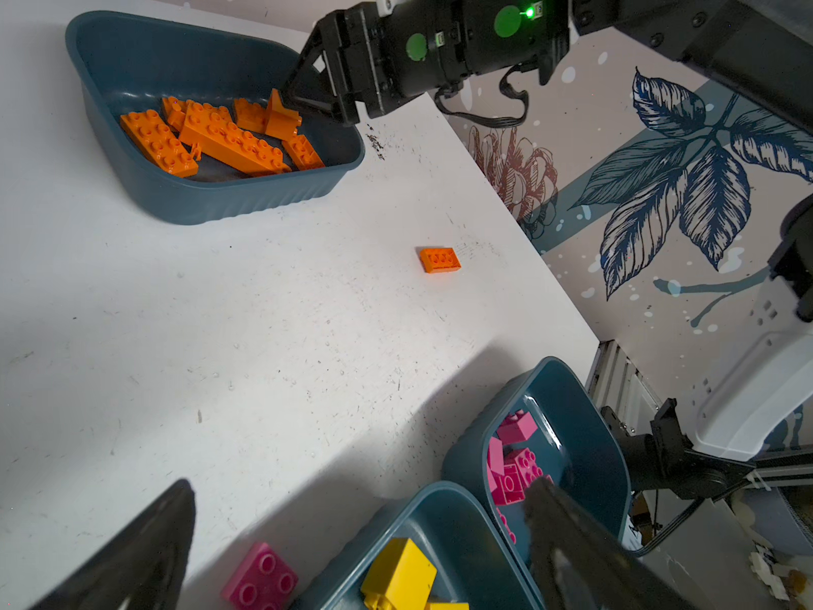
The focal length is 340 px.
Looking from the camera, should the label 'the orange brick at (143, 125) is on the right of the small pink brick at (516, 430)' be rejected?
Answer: yes
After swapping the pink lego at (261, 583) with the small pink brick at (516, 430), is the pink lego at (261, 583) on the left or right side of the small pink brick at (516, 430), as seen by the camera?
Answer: right
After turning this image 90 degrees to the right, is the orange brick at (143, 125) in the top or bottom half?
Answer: top
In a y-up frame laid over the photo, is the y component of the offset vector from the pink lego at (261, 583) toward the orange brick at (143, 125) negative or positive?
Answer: positive
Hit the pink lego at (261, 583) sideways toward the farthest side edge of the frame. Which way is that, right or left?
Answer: right
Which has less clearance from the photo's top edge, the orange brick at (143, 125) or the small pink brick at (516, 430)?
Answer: the orange brick
